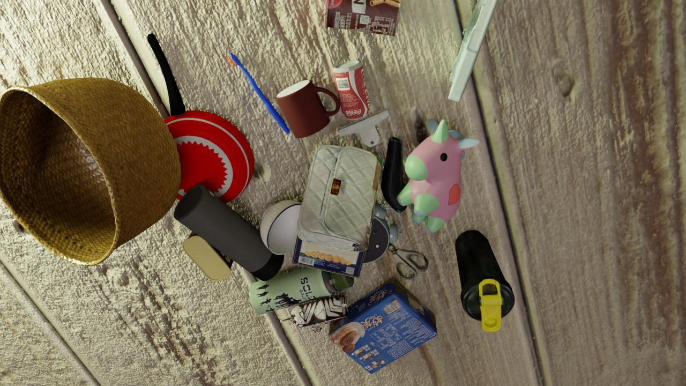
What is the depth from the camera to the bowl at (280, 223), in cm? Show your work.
Opposite edges: (281, 200), (280, 254)
Actual size across the view ≈ 11.2 cm
Size in pixels = √((281 - 280)² + (254 - 200)²) = 54 px
Focal length ≈ 490 px
Depth = focal length · actual size / size in pixels = 490 · 11.2 / 54 = 101.6 cm
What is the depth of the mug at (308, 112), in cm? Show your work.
Opposite edges: (286, 121), (337, 96)
Actual size across the view ≈ 10.4 cm
Size in pixels = √((337 - 286)² + (121 - 96)²) = 57 px
Depth = focal length · actual size / size in pixels = 490 · 10.4 / 57 = 89.4 cm
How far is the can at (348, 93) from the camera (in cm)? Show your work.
Opposite edges: (345, 61), (359, 118)
Actual size across the view ≈ 10.6 cm
Size in pixels = √((359 - 345)² + (118 - 61)²) = 59 px
Depth = focal length · actual size / size in pixels = 490 · 10.6 / 59 = 88.0 cm
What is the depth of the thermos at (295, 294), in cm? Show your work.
Opposite edges: (251, 305), (354, 278)
Actual size across the view ≈ 23.8 cm
Size in pixels = √((354 - 251)² + (305 - 278)²) = 106 px
Depth = focal length · actual size / size in pixels = 490 · 23.8 / 106 = 110.0 cm
